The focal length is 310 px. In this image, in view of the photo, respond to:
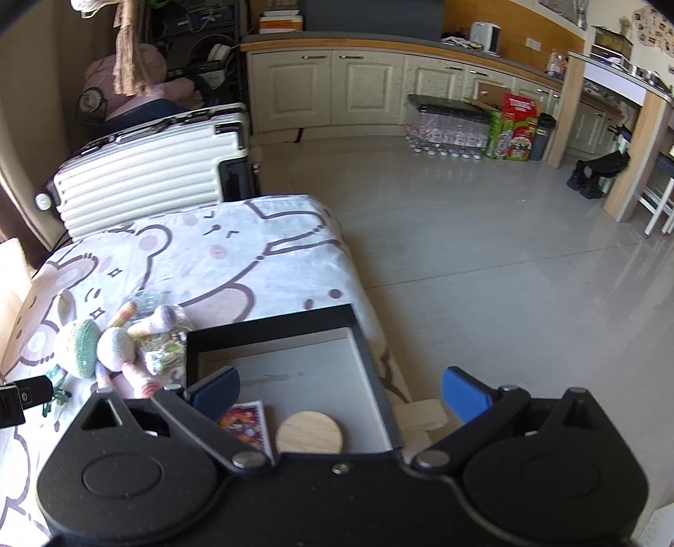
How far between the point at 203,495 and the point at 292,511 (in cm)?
1.6

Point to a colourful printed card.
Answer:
(247,423)

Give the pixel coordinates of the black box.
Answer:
(269,322)

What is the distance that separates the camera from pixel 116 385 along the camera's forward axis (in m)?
0.308

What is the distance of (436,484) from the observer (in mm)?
48

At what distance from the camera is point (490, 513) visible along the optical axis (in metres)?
0.038

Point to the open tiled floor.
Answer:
(484,252)

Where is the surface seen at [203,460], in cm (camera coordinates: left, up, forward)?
(2.9, -3.4, 5.2)

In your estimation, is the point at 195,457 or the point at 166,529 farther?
the point at 195,457

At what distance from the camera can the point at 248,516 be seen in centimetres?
4.0

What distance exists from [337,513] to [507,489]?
3.1cm

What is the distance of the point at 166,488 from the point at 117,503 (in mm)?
11

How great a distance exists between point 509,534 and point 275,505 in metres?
0.039

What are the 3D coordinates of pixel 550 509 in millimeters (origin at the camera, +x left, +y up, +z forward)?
(-35, -37, 35)

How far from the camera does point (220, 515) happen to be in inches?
1.55

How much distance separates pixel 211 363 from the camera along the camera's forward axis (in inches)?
14.68

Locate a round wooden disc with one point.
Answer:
(309, 432)

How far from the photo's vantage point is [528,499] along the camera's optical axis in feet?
0.128

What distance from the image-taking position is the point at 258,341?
406mm
